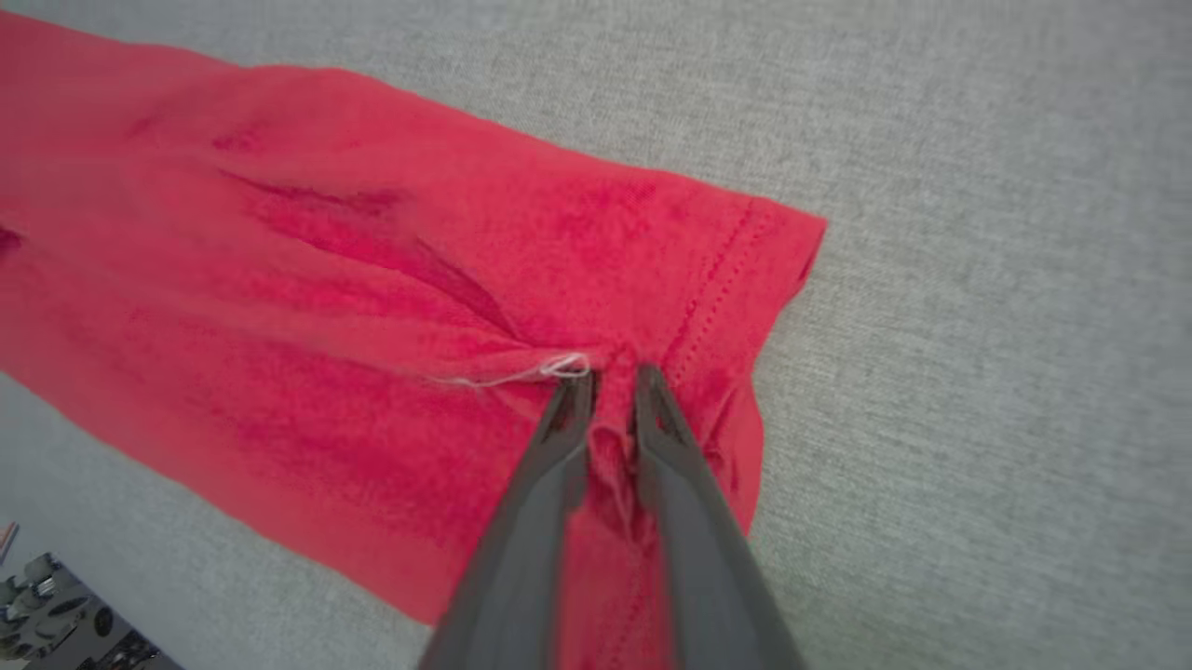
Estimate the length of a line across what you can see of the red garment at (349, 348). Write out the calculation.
Actual span ≈ 13.8 cm
Endpoints: (289, 546), (426, 100)
Span in pixels = sqrt((426 - 289)^2 + (546 - 100)^2) = 467 px
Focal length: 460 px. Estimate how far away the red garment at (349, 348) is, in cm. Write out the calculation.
Depth = focal length * actual span / span in pixels = 460 * 13.8 / 467 = 13.6 cm
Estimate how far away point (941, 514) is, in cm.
9.9
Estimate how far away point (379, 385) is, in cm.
13.0
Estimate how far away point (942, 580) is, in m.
0.10
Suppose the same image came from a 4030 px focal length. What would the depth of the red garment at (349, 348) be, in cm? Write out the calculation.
Depth = focal length * actual span / span in pixels = 4030 * 13.8 / 467 = 119.1 cm
